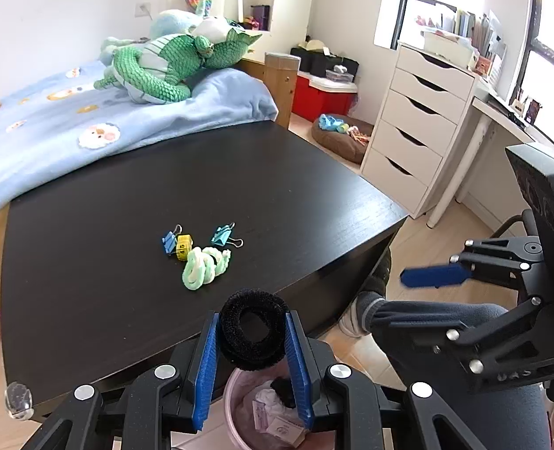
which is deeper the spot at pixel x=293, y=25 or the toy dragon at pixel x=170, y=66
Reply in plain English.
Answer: Farther: the spot at pixel x=293, y=25
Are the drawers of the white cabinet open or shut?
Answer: They are shut.
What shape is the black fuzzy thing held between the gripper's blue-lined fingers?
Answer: It is a round ring with a hole in the middle, like a doughnut.
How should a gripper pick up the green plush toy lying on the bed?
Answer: Grip it gently around its soft body and lift slowly so the fabric isn't pulled or torn.
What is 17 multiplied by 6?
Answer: 102
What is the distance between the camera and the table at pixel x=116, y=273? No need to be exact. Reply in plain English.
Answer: Looks like 10 inches.
